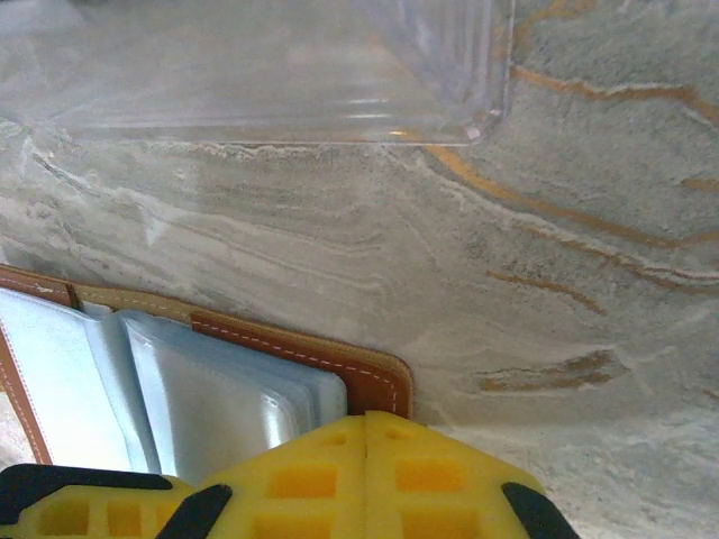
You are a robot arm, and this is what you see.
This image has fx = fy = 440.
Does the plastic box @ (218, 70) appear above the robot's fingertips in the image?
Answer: yes
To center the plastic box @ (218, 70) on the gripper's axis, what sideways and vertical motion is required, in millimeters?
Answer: left 28 mm / up 71 mm
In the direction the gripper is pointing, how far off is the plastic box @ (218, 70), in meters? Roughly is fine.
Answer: about 0.02 m
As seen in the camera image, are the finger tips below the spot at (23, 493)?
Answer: no
